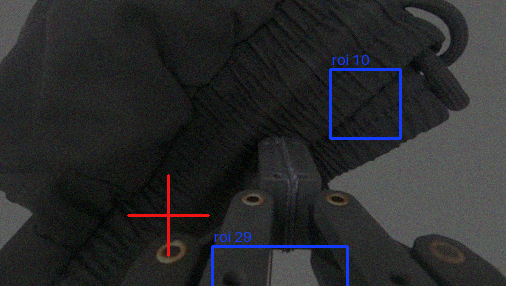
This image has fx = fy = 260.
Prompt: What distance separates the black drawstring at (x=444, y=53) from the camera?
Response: 0.096 meters

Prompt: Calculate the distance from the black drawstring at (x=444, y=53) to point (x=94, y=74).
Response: 0.126 meters

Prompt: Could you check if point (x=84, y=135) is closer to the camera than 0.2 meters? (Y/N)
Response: Y

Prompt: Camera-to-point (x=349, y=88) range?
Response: 0.095 meters

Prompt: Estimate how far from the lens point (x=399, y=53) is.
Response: 0.092 meters

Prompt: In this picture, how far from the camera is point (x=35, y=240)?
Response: 0.092 meters

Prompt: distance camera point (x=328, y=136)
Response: 0.104 meters

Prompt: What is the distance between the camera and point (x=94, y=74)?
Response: 0.087 meters

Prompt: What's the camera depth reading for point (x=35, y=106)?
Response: 0.090 meters

